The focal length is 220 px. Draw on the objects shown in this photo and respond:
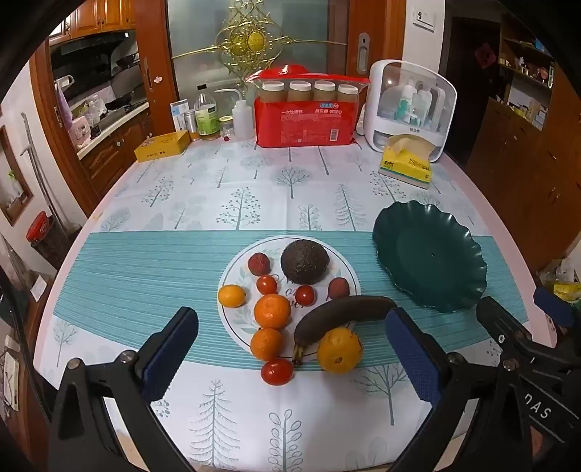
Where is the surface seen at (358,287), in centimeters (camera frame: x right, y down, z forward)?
(10.2, 6.1, 31.1)

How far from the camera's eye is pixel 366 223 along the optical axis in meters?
0.398

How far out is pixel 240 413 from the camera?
201 millimetres

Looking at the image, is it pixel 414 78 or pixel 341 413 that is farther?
pixel 414 78

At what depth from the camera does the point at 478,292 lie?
267 millimetres

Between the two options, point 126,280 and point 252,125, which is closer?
point 126,280

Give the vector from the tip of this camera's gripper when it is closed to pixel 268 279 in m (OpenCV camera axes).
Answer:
(-0.027, 0.010, 0.165)

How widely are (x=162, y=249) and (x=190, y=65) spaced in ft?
2.177

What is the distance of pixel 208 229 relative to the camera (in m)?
0.388

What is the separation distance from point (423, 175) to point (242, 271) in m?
0.463

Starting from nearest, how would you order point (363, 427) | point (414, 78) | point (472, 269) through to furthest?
point (363, 427) < point (472, 269) < point (414, 78)

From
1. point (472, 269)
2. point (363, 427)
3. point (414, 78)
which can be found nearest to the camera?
point (363, 427)

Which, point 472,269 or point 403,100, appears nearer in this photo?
point 472,269

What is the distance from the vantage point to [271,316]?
252mm

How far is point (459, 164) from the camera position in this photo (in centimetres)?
196.1

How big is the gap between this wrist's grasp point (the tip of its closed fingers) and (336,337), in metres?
0.118

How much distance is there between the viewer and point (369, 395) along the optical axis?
213 mm

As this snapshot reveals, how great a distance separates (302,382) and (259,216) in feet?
0.950

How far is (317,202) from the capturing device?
0.433m

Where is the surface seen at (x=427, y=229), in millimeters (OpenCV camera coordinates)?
(271, -33, 379)

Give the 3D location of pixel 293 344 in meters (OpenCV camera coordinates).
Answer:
(0.005, 0.123, 0.260)

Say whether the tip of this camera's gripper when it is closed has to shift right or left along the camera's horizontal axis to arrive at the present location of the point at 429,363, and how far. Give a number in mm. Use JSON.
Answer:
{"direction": "right", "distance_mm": 53}

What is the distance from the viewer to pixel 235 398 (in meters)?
0.214

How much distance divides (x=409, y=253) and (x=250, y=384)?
317 millimetres

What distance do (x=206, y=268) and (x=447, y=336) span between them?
0.386 m

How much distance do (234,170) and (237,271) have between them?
0.293 metres

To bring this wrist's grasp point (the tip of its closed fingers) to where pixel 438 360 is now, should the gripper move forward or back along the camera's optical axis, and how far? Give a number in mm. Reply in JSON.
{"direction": "back", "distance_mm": 69}
